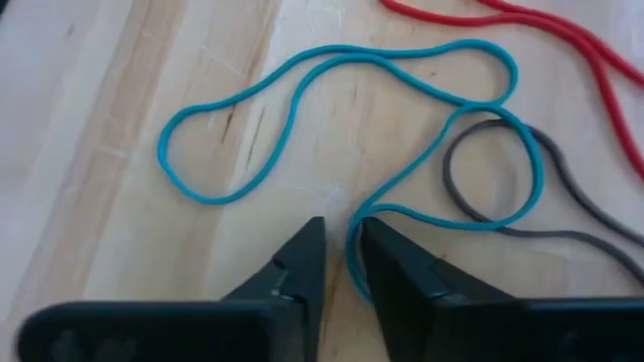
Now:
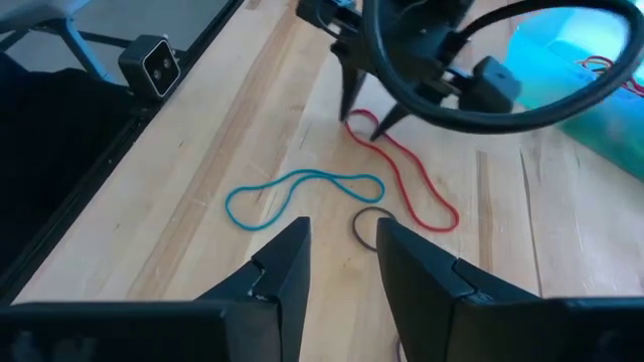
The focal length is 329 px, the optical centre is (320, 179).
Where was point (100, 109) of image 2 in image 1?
out of view
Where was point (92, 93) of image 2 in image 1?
out of view
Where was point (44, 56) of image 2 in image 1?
out of view
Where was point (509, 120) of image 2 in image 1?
moved
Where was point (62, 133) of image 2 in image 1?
out of view
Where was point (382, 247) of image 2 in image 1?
on the gripper
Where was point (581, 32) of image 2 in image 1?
out of view
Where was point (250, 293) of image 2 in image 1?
on the gripper
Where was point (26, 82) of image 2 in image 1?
out of view
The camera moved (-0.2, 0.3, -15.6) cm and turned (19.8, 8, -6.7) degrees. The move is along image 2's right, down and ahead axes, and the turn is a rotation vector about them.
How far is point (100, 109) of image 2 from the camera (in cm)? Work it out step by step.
Match in image 1: out of view, so can't triangulate
Depth ≈ 54.7 cm
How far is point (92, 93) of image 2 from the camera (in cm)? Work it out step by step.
Match in image 1: out of view, so can't triangulate
Depth ≈ 56.6 cm
